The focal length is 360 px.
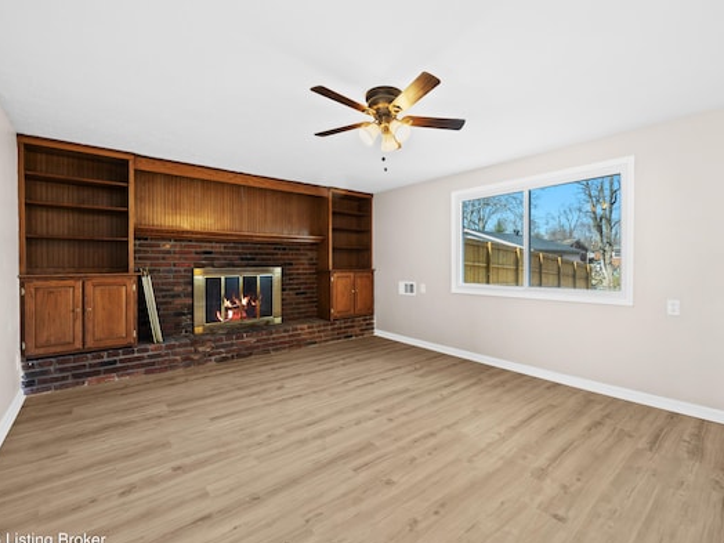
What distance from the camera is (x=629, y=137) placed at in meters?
2.91

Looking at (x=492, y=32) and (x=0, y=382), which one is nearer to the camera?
(x=492, y=32)

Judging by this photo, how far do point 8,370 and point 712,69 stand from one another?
5.34 m

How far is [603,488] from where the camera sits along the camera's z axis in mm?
1795

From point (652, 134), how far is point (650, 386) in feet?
6.92

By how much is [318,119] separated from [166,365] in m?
3.15

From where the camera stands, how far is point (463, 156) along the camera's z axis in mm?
3758

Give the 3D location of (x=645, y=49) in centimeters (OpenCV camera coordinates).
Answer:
(155, -121, 181)

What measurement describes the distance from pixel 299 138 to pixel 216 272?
2318 millimetres

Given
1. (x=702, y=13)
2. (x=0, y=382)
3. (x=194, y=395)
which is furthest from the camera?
(x=194, y=395)

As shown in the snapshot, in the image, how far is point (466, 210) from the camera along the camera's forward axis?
14.8 ft

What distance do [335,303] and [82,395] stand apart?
299 cm

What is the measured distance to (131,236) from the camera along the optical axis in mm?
4056

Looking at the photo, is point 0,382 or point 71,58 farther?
point 0,382

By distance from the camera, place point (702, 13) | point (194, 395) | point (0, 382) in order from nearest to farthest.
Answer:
point (702, 13) < point (0, 382) < point (194, 395)

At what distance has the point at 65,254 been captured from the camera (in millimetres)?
4078

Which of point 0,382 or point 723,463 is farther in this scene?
point 0,382

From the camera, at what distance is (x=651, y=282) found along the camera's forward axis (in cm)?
279

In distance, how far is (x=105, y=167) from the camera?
426 centimetres

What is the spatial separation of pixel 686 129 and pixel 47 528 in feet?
15.3

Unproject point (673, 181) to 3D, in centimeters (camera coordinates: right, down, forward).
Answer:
(252, -73, 266)

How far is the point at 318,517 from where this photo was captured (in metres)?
1.72

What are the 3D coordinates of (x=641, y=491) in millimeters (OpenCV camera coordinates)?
(1483, 1160, 1757)
